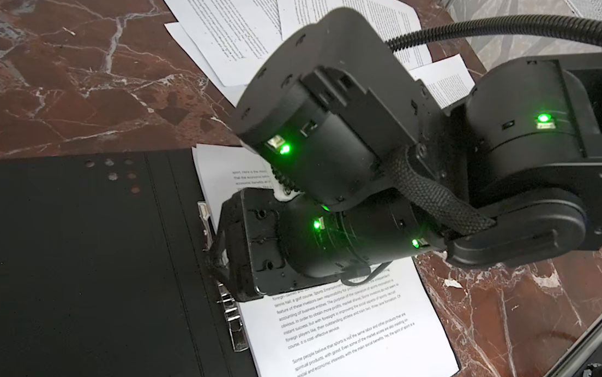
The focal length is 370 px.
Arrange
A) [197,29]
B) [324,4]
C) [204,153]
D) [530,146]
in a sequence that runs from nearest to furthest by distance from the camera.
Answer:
[530,146], [204,153], [197,29], [324,4]

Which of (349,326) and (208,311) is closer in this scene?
(208,311)

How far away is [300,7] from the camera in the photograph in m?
0.616

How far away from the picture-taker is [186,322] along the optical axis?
325 millimetres

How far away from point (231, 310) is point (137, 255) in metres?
0.090

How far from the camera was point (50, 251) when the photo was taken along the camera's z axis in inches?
12.95

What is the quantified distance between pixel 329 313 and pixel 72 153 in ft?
0.883

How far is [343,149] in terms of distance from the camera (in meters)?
0.153

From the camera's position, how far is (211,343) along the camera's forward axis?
12.69 inches

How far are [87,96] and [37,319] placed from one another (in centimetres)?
20.5

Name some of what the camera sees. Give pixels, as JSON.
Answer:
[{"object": "metal spine clip", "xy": [229, 307]}]

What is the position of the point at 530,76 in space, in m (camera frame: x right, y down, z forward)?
(0.104, -0.047, 0.154)

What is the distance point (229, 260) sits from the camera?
286 millimetres

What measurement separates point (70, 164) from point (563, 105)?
38.4 cm

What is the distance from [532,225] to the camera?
0.130 m

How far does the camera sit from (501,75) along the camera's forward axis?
16.6 centimetres

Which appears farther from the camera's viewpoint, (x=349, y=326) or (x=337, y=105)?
(x=349, y=326)

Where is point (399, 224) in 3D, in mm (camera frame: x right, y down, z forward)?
(51, 17, 181)
